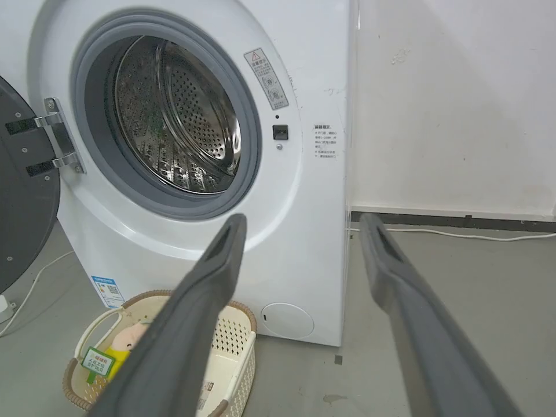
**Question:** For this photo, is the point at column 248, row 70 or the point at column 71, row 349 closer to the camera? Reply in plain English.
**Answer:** The closer one is the point at column 248, row 70.

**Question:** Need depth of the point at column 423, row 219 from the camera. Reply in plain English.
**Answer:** I'd say 93.9 cm.

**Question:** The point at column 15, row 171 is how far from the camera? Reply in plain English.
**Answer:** Its depth is about 47.0 cm.

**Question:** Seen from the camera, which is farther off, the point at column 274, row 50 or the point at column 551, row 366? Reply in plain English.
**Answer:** The point at column 551, row 366.

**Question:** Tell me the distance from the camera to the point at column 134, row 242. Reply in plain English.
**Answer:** Maybe 58.9 cm.

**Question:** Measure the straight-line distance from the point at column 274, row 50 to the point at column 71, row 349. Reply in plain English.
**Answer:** Roughly 80.3 cm.

